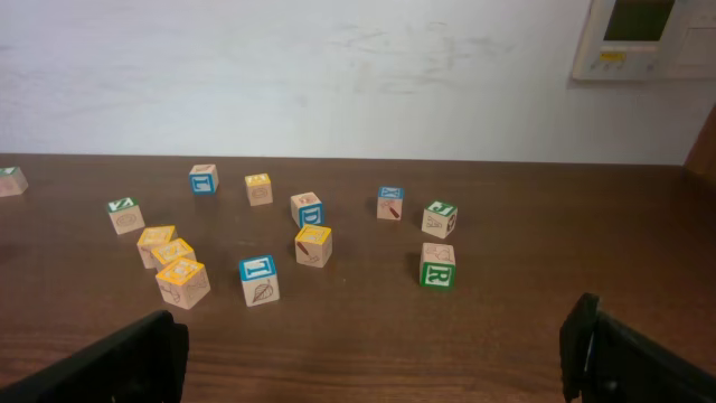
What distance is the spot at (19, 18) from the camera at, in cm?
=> 52.7
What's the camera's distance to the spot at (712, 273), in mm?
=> 378
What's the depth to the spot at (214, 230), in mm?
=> 435
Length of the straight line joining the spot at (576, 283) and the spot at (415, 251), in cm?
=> 16.3
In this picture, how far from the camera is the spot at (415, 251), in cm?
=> 40.2
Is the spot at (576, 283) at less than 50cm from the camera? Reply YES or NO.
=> YES
